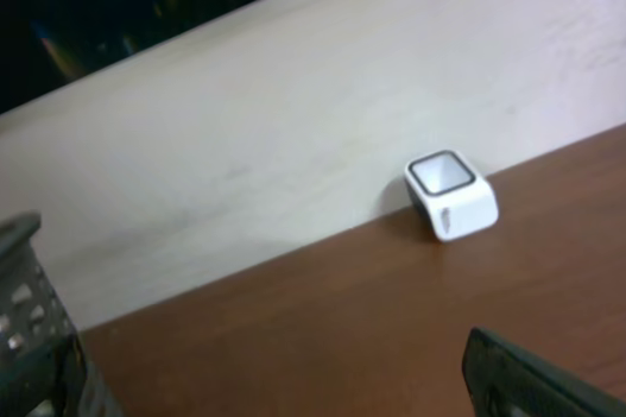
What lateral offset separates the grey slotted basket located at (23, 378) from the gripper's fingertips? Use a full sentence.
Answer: Seen from the wrist camera, the grey slotted basket is offset from the fingertips by 5 cm to the left.
